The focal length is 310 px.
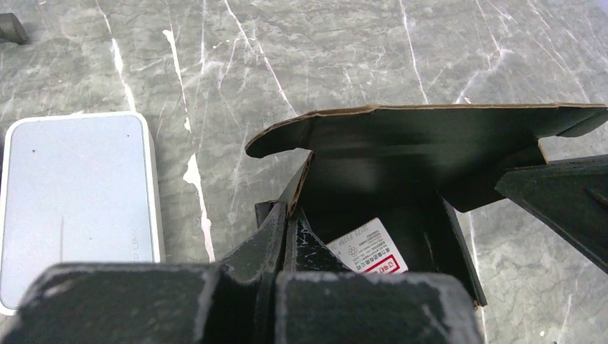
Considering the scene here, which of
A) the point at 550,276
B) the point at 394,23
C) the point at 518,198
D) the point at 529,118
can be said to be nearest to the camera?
the point at 529,118

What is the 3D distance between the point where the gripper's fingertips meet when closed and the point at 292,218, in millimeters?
28

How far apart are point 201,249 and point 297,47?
18.8cm

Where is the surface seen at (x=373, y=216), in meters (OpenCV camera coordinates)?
(0.050, 0.030, 0.219)

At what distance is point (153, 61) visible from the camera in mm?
230

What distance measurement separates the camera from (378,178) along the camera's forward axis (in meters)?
0.159

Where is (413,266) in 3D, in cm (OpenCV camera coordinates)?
(7.7, 6.5, 21.5)

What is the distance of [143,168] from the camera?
176mm

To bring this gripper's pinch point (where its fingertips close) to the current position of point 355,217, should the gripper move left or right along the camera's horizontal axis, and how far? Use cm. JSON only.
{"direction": "right", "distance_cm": 4.3}

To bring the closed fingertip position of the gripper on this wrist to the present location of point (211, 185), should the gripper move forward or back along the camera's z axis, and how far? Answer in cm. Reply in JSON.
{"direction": "forward", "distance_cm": 5.5}

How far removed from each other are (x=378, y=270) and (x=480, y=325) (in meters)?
0.093

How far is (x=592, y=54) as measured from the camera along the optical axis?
1.302 feet

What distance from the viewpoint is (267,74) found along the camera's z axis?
0.828 feet

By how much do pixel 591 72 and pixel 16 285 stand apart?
0.570 meters

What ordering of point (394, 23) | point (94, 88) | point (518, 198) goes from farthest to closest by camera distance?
point (394, 23) > point (94, 88) > point (518, 198)

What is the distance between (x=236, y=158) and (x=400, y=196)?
0.114 metres

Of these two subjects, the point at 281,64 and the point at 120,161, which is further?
the point at 281,64

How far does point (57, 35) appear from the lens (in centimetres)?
21.9

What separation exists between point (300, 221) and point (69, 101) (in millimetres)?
188

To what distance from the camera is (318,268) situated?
0.077 metres

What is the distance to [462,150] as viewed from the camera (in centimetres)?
14.2

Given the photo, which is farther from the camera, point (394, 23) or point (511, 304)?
point (394, 23)

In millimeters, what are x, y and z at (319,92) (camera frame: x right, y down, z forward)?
(13, -68, 258)

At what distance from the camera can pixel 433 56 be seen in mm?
314

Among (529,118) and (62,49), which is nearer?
(529,118)

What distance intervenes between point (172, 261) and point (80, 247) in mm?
47

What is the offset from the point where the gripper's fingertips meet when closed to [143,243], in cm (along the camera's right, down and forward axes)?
(-7.7, 1.9, 1.1)
